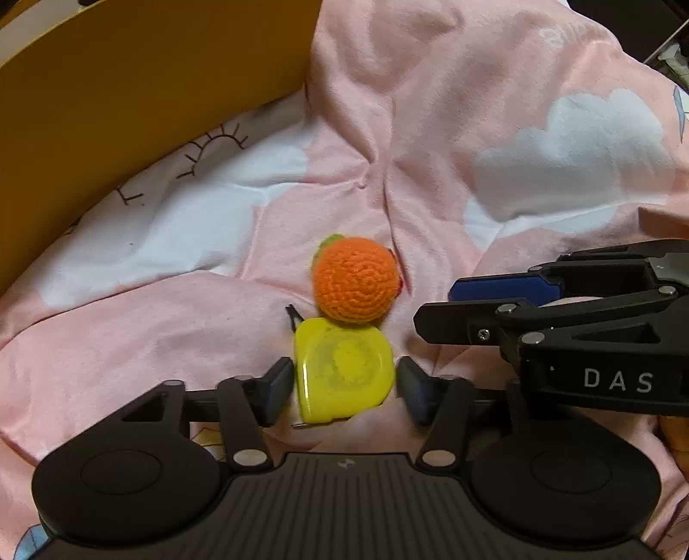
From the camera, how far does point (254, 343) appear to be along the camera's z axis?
147mm

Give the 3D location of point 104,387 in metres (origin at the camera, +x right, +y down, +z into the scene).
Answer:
(-0.116, 0.049, 0.116)

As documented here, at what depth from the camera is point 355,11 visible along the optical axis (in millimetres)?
173

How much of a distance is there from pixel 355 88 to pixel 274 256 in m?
0.135

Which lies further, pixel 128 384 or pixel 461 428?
pixel 128 384

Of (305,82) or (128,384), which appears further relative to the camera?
(305,82)

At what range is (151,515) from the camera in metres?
0.037

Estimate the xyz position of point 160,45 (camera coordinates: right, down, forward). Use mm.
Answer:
(-96, -124, 109)

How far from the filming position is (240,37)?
0.464 feet

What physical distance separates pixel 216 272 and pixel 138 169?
96mm

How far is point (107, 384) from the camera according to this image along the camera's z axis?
0.118 meters

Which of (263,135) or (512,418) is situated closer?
(512,418)

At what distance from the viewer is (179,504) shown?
42mm

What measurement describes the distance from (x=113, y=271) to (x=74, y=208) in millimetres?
53

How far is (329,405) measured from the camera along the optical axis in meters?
0.131

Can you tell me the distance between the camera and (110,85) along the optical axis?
0.106 meters

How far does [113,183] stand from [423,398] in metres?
0.208

